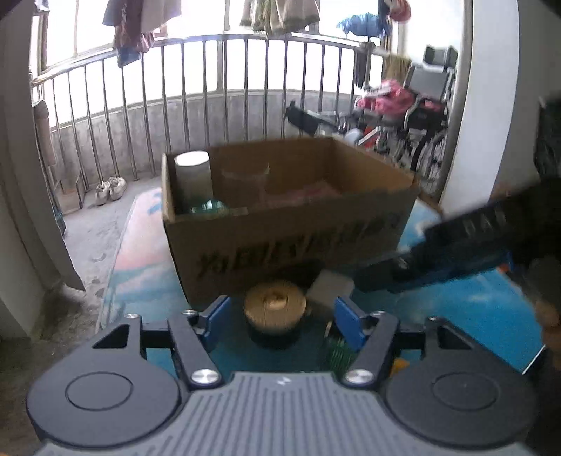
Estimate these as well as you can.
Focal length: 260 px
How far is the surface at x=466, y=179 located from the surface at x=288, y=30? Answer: 1.232m
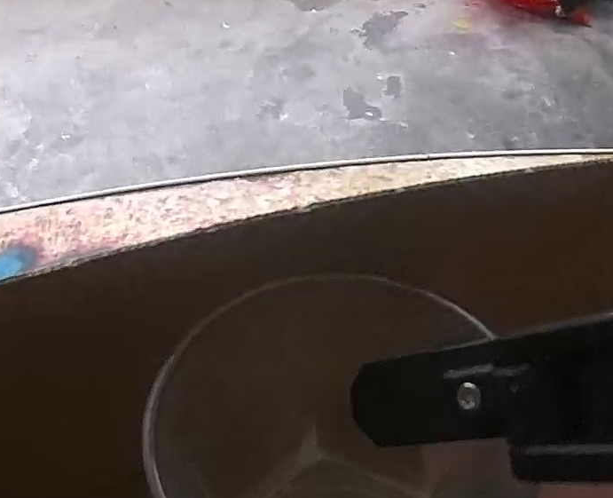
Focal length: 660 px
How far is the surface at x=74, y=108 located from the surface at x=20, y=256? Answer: 0.915m
